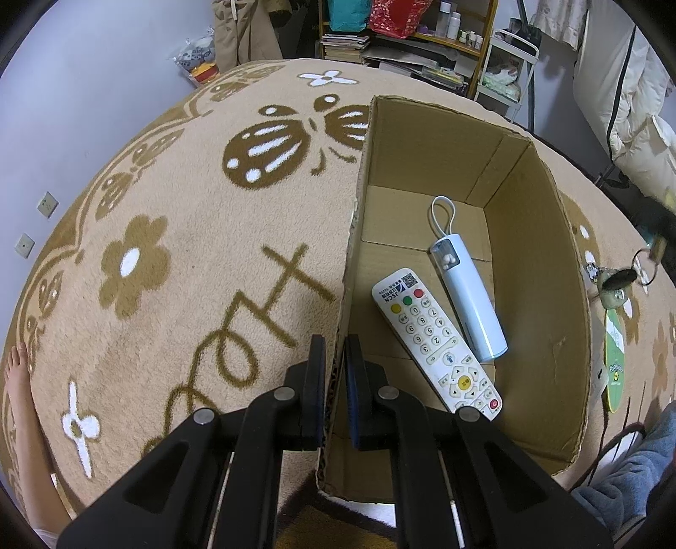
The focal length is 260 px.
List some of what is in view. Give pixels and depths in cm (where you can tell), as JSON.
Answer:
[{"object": "green oval tag", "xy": [613, 359]}, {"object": "open cardboard box", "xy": [540, 270], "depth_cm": 14.6}, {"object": "white remote control", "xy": [435, 344], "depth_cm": 17.6}]

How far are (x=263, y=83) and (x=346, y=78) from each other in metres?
0.152

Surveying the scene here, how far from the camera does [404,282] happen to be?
196mm

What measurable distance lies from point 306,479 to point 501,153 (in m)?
0.307

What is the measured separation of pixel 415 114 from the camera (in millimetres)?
166

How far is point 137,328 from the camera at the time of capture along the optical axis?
19.1 cm

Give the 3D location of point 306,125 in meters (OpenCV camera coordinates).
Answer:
(-0.035, -0.193, 0.293)

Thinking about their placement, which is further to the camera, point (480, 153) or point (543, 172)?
point (480, 153)

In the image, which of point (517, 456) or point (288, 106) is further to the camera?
point (288, 106)

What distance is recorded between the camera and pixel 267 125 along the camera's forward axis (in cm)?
29.3

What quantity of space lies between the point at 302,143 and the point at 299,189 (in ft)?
0.243

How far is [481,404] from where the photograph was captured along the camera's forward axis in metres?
0.156

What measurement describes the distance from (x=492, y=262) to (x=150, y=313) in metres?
0.330

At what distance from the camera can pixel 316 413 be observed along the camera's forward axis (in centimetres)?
7.3

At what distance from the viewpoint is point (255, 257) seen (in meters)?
0.222

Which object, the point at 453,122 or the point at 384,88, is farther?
the point at 384,88

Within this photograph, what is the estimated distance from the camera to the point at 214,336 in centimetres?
19.4

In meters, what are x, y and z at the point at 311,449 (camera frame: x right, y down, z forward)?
(-0.007, 0.052, 0.066)
